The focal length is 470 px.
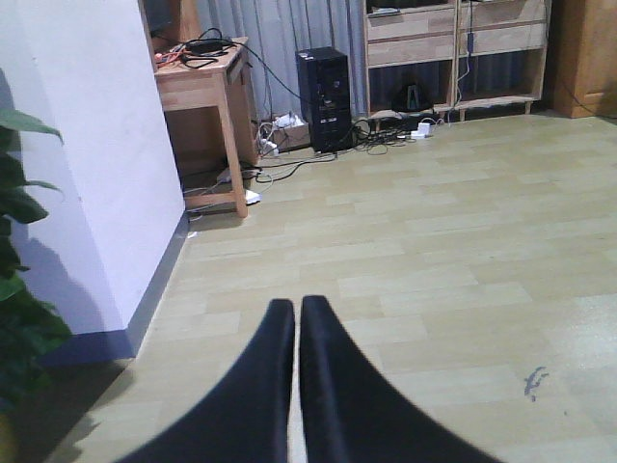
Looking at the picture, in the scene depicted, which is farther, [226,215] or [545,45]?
[545,45]

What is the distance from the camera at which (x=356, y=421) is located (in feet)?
0.251

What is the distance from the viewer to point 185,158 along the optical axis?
10.088 ft

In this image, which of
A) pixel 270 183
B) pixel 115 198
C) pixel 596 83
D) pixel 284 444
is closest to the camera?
pixel 284 444

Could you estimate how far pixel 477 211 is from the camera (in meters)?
2.153

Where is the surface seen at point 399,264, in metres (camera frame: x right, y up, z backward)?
(0.390, -0.210, -1.841)

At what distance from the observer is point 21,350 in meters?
1.019

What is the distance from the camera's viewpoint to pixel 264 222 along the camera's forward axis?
7.603 ft

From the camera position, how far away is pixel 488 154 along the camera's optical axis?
109.00 inches

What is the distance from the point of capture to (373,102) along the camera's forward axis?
3657 mm

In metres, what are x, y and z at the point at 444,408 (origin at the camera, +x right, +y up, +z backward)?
(0.371, -0.502, -1.218)

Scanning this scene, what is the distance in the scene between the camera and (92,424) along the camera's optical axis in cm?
130.0

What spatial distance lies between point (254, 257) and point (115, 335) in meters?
0.684

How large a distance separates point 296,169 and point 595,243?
164.0 cm

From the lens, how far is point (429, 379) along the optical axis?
1308 millimetres

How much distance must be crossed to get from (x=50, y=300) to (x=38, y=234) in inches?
8.48

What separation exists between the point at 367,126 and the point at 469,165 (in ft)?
3.393

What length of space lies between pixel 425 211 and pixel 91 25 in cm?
154.2

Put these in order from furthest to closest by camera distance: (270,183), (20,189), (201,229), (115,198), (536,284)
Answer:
(270,183) → (201,229) → (536,284) → (115,198) → (20,189)

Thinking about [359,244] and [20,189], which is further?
[359,244]

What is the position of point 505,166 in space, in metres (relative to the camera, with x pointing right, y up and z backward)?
(1.116, 0.238, -2.588)

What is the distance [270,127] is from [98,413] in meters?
2.282

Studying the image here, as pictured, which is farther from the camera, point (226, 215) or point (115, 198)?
point (226, 215)
